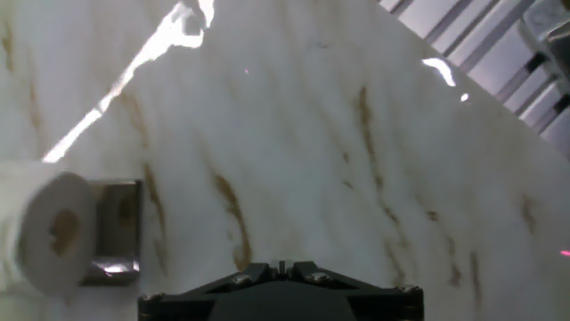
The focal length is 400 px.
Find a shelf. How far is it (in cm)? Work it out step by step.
Position in the image: (117, 226)
Edges: (110, 285), (113, 181)
Size in pixels = √((113 − 110)² + (285 − 181)²) = 104 px
Physical size ≈ 9.8 cm
Depth = focal length × physical size ÷ size in pixels = 400 × 9.8 ÷ 104 = 37.7 cm
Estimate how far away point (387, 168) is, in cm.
35.1
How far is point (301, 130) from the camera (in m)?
0.364
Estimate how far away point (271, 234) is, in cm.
36.3
